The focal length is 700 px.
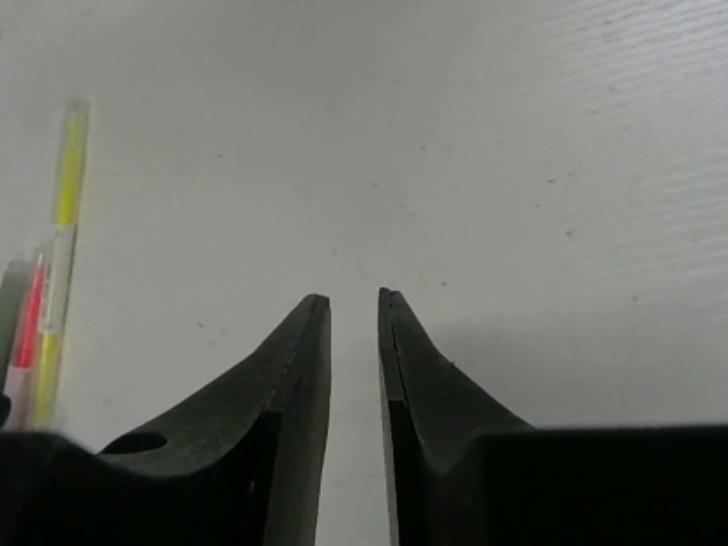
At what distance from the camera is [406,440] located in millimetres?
77

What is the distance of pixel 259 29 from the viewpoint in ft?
0.831

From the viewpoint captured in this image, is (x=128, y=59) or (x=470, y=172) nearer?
(x=470, y=172)

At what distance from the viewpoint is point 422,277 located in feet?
0.793

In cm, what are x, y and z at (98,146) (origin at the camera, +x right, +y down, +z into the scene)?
(-11.0, -5.3, 28.9)

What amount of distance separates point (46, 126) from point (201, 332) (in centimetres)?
11.4

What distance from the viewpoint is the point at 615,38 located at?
0.207 metres

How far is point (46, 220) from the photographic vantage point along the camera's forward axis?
305mm

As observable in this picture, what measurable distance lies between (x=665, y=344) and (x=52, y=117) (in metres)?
0.256

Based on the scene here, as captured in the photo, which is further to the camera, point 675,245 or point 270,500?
point 675,245

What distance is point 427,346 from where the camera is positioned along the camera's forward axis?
0.363 feet

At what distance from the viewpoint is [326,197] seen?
0.826ft

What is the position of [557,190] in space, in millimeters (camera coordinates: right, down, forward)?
(62, -26, 220)

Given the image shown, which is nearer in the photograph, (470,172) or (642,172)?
(642,172)

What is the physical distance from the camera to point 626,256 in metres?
0.215

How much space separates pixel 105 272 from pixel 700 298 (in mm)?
227

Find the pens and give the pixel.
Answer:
(32,298)

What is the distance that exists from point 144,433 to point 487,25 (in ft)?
0.604
